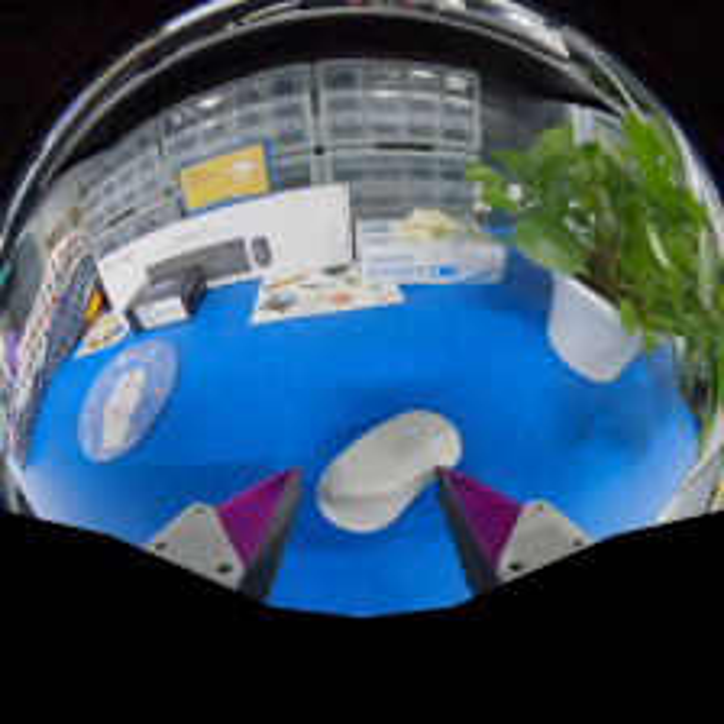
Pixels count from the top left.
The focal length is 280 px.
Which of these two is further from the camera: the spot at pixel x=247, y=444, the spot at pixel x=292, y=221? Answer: the spot at pixel x=292, y=221
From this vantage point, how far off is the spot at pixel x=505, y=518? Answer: 8.8 cm
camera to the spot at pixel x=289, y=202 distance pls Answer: 36.1 cm
